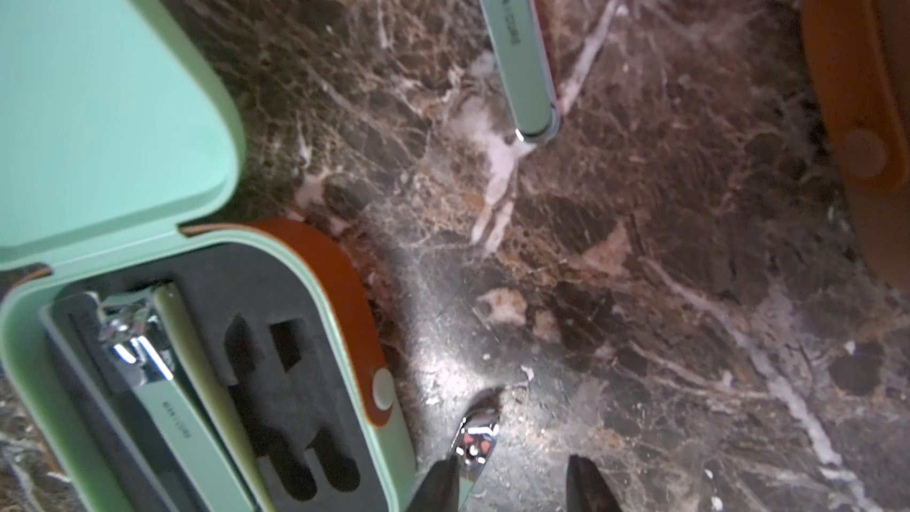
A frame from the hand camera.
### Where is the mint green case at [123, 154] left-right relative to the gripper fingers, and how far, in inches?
left by 3.8

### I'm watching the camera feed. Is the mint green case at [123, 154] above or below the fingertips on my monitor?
above

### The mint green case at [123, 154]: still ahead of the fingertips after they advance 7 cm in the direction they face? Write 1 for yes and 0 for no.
0

